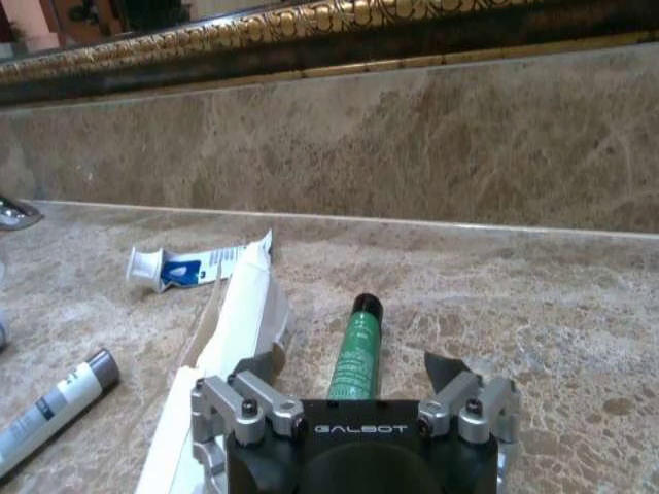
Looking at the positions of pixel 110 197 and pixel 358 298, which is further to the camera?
pixel 110 197

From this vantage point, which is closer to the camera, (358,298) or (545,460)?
(545,460)

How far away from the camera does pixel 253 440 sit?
0.391ft

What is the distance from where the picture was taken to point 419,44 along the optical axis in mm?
313

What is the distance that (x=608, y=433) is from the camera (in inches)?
7.20

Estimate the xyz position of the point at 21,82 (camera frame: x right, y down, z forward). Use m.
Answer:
(-0.476, -0.199, 0.514)

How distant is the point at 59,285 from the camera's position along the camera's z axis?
1.259ft

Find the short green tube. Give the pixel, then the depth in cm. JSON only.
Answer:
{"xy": [358, 355], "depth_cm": 21.9}

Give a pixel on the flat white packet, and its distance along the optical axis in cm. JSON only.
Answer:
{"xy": [243, 320], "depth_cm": 23.1}

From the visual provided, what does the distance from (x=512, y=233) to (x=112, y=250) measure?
0.473 meters

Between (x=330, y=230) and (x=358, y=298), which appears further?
(x=330, y=230)

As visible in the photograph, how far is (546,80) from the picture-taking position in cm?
28.8

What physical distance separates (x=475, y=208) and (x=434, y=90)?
0.101 metres

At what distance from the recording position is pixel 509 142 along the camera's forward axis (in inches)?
12.41

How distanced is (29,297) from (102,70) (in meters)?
0.237

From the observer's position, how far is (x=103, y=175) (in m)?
0.535

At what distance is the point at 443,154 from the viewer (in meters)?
0.340

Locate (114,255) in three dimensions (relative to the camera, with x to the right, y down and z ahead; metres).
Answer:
(-0.273, 0.001, 0.420)

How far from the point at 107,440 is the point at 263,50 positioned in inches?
11.99
